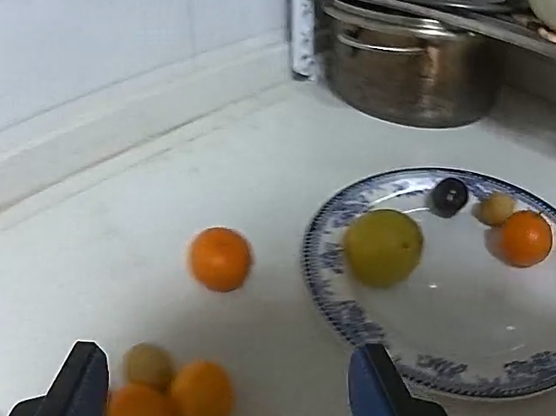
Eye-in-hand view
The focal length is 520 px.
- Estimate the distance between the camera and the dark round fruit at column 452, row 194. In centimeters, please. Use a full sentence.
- The dark round fruit at column 452, row 194 sits about 35.9cm away.
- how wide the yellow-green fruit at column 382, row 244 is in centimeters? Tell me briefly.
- The yellow-green fruit at column 382, row 244: about 4.8cm.
